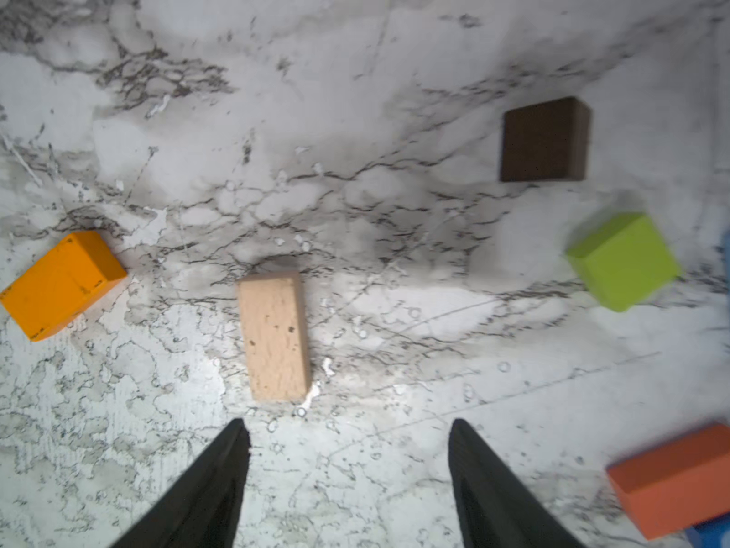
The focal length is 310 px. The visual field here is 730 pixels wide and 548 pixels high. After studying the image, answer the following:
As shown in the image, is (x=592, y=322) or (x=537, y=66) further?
(x=592, y=322)

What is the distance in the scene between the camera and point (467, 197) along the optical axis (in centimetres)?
14.9

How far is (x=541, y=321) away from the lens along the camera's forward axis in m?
0.16

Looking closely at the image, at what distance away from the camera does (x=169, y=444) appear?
0.18 metres

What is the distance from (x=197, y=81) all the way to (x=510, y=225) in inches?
6.48

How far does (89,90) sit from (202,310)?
0.12m

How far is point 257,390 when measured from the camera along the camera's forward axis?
0.509 feet

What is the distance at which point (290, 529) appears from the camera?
0.19 metres

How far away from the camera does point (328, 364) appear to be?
16.7 cm

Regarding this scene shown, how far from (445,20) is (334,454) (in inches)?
8.39

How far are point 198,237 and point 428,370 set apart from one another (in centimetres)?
13.8

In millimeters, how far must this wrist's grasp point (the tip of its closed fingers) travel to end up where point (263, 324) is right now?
73

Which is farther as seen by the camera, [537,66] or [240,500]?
[537,66]

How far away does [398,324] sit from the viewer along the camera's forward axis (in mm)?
162

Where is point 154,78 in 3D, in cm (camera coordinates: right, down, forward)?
(-10.2, -8.9, 14.1)

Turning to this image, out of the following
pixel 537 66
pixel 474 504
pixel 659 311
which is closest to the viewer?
pixel 474 504

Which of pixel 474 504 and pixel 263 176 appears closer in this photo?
pixel 474 504

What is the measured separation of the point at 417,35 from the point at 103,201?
0.574ft

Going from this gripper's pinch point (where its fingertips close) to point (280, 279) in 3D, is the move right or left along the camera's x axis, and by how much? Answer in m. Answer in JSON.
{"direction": "left", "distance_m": 0.035}

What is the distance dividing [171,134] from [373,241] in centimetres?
11.2

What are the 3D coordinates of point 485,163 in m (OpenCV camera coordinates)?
(0.056, -0.049, 0.145)

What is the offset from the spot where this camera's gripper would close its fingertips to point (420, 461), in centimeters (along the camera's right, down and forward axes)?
(3.6, 5.0, 8.1)

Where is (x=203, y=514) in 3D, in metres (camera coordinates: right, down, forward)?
(-0.034, 0.047, 0.064)

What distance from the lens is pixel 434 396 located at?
16.9 cm

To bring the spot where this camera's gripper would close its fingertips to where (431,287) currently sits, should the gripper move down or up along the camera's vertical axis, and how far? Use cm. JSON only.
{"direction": "up", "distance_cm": 4.1}

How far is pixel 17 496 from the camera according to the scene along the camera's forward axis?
0.627ft

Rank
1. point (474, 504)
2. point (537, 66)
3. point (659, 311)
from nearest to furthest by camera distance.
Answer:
point (474, 504) → point (537, 66) → point (659, 311)
